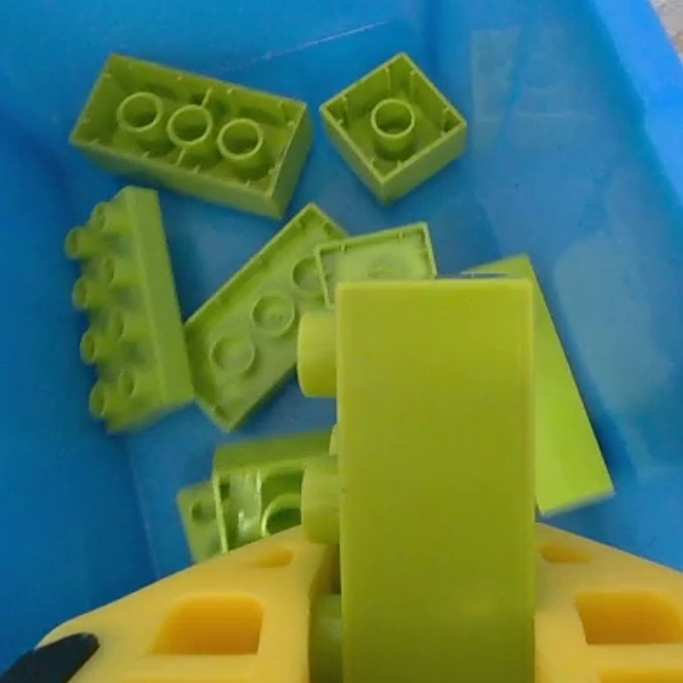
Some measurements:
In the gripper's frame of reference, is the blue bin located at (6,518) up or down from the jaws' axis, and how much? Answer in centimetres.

down: 2.2 centimetres

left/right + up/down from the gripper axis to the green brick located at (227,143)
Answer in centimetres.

left: 5.6 centimetres; up: 2.8 centimetres

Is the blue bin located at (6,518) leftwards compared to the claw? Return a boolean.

true

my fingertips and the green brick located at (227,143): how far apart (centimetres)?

14.8 centimetres

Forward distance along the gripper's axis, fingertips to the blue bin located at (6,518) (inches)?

1.2 inches

